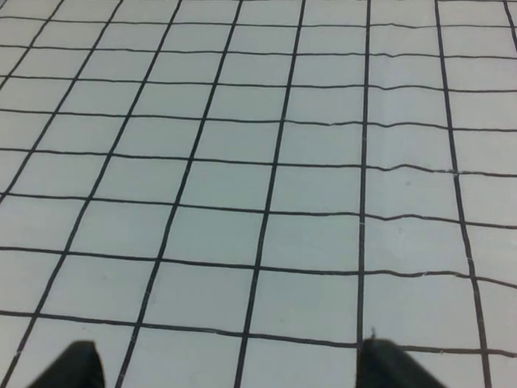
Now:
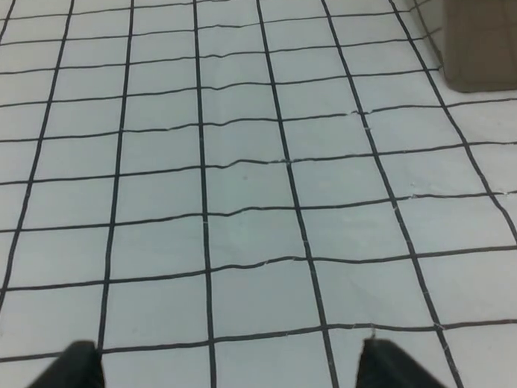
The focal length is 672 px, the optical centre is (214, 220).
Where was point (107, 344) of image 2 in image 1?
[254, 329]
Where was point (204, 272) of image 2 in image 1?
[357, 274]
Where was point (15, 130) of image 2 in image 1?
[180, 107]
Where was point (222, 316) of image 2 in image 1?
[373, 322]
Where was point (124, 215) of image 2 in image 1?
[279, 204]
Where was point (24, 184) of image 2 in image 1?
[184, 161]
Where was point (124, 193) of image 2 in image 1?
[280, 183]
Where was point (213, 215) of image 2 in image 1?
[371, 217]
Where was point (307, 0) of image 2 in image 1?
[490, 7]
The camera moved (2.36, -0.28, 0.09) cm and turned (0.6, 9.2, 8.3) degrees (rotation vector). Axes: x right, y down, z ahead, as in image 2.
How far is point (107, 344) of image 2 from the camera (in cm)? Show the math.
Match in image 1: (254, 329)
Lens distortion: small
Corrected for the turn = (254, 329) rotated by (-0.6, -9.2, -8.3) degrees = (162, 337)
Parallax in x = 162 - 107 = 55 px
Pixels from centre = 162 - 214 = -52 px
Depth = (focal length * move right - pixels from centre * move ahead) / parallax = (672 * 2.36 - (-52) * 0.09) / 55 = (1585.92 - (-4.68)) / 55 = 1590.6 / 55 = 28.9 cm
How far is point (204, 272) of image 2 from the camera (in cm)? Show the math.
Match in image 1: (357, 274)
Lens distortion: small
Corrected for the turn = (357, 274) rotated by (-0.6, -9.2, -8.3) degrees = (254, 267)
Parallax in x = 254 - 204 = 50 px
Pixels from centre = 254 - 214 = 40 px
Depth = (focal length * move right - pixels from centre * move ahead) / parallax = (672 * 2.36 - 40 * 0.09) / 50 = (1585.92 - 3.6) / 50 = 1582.32 / 50 = 31.6 cm
